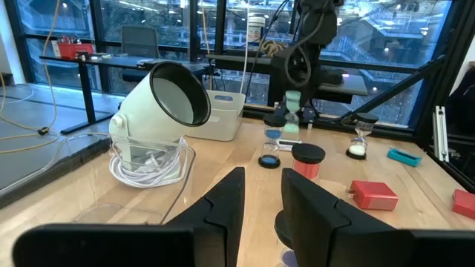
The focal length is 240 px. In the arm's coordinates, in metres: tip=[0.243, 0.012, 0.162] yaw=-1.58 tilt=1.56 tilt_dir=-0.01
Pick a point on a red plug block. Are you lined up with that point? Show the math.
Red plug block: pixel (375, 196)
Going straight down, the gripper lands: below the picture
Error right in the picture ≈ 0.217 m
Error up in the picture ≈ 0.220 m
Picture right, in the arm's axes = (cos(yaw), sin(yaw)) = (cos(-1.58), sin(-1.58)) = (-0.009, -1.000)
Picture up, in the arm's axes = (-sin(yaw), cos(yaw)) = (1.000, -0.009)
Move = error right * picture right + error up * picture up = 0.217 * (-0.009, -1.000) + 0.220 * (1.000, -0.009) = (0.218, -0.219) m
New position = tip + move = (0.243, 0.012) + (0.218, -0.219) = (0.461, -0.207) m
Length of the move = sqrt(0.218^2 + (-0.219)^2) = 0.309 m
Lined up (within 0.02 m)? 0.309 >= 0.02, so no
